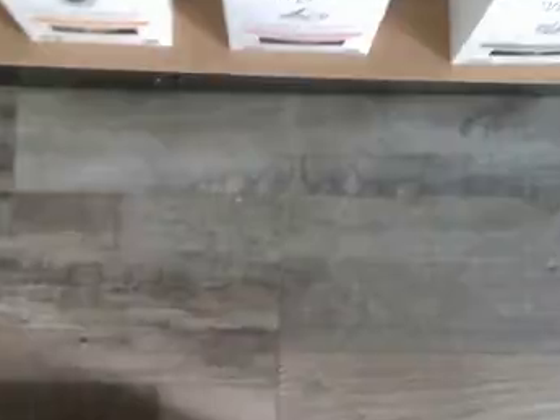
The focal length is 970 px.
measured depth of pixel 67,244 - 89.0 cm
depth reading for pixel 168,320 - 88.1 cm
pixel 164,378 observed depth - 87.4 cm
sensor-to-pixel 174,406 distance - 87.1 cm
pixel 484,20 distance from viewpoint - 71.5 cm
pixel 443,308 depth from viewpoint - 88.5 cm
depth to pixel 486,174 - 90.3 cm
